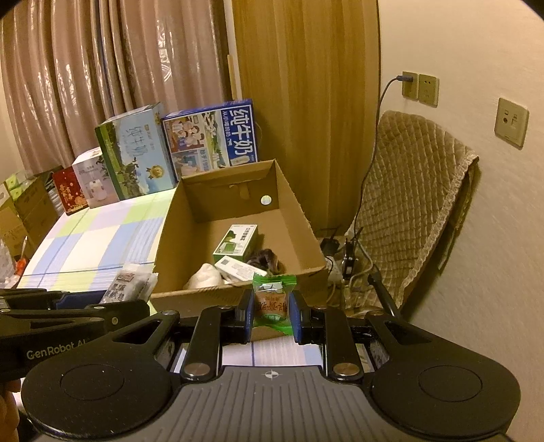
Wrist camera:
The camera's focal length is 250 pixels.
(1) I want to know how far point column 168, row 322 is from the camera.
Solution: 8.0 cm
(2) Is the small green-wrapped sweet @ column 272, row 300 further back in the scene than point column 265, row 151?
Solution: no
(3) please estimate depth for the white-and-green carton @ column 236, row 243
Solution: 46.7 cm
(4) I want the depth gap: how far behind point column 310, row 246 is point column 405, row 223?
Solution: 34.1 cm
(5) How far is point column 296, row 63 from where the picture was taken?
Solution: 69.1 cm
